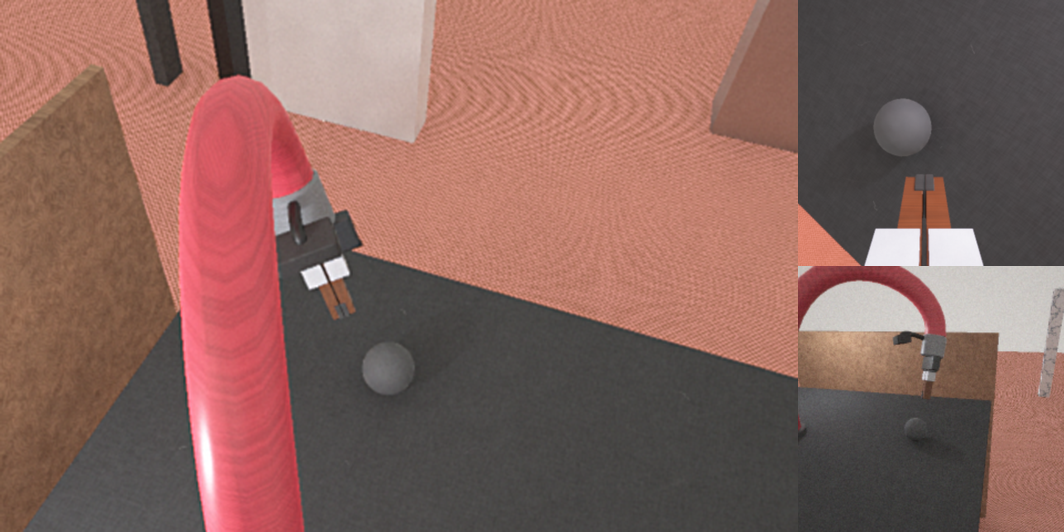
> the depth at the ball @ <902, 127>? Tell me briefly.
21.3 cm or so.
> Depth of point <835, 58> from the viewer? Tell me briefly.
30.6 cm, roughly.
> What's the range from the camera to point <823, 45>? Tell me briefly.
Looks like 31.1 cm.
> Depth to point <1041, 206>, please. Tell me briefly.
Roughly 24.2 cm from the viewpoint.
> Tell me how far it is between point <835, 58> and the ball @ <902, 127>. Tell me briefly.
17.9 cm or so.
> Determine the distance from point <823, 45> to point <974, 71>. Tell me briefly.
I get 22.8 cm.
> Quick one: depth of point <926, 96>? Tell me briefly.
I'd estimate 27.3 cm.
